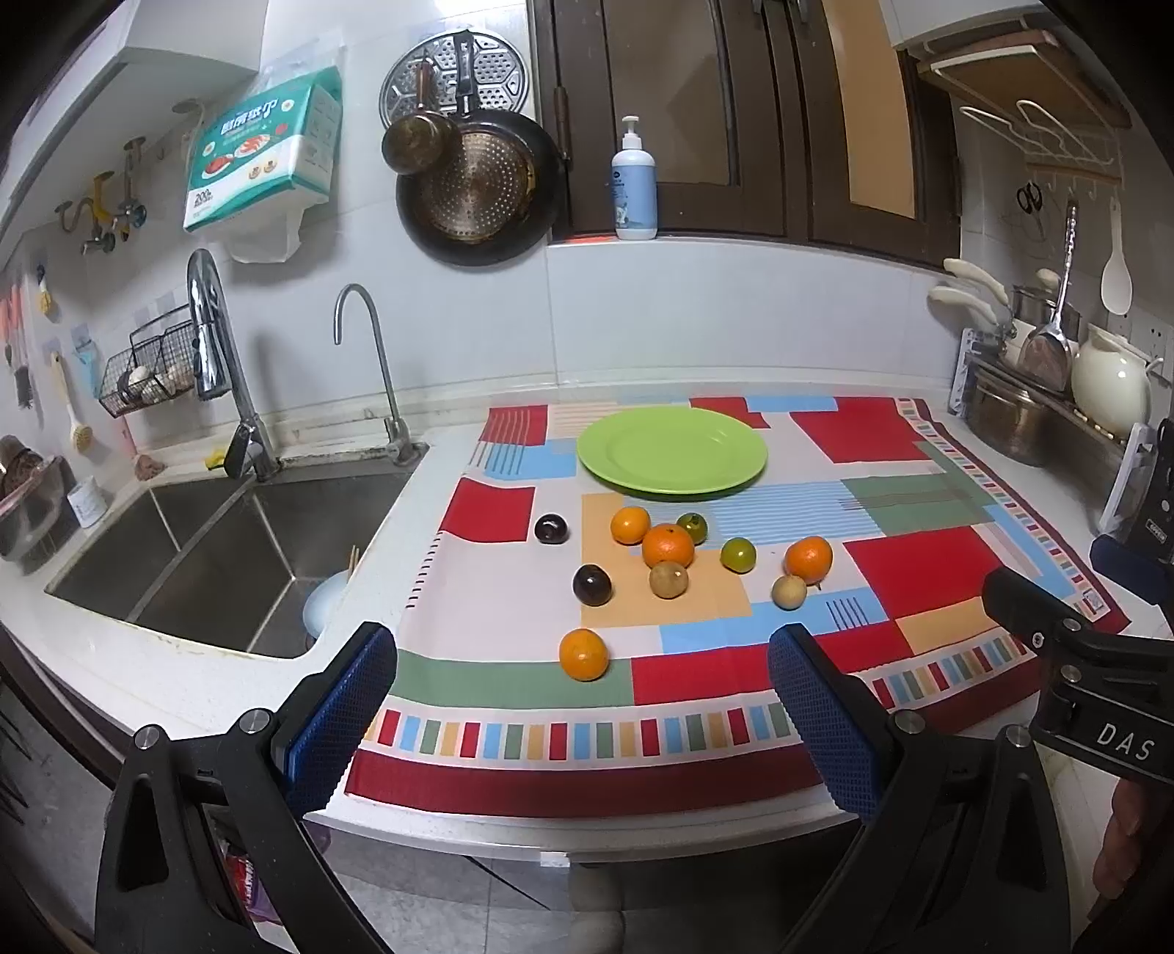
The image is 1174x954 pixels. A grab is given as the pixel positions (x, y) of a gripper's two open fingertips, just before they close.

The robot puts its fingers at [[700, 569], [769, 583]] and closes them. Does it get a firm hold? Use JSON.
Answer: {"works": false, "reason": "slips"}

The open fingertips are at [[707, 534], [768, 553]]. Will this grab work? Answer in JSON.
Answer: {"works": false, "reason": "misses"}

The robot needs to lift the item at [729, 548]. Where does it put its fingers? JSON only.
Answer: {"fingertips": [[699, 556], [775, 570]]}

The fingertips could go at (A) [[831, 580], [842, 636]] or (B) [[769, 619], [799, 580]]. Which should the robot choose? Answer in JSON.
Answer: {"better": "B", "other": "misses"}

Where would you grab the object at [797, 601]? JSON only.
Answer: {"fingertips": [[759, 581], [807, 623]]}

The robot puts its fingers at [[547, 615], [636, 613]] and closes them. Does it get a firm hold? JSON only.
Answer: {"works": false, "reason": "misses"}

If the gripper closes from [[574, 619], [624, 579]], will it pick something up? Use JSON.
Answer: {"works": true}

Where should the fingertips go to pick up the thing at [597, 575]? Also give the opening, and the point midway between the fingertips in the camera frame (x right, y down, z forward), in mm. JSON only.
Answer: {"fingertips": [[547, 594], [638, 593]], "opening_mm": 69, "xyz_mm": [8, 71, 330]}

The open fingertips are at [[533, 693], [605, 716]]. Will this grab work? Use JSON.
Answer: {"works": false, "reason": "misses"}

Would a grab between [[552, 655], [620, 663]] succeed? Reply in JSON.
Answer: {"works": true}

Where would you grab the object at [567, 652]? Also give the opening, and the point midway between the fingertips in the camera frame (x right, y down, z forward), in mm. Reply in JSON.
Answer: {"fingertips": [[544, 667], [625, 659]], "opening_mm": 52, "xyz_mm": [2, 106, 275]}

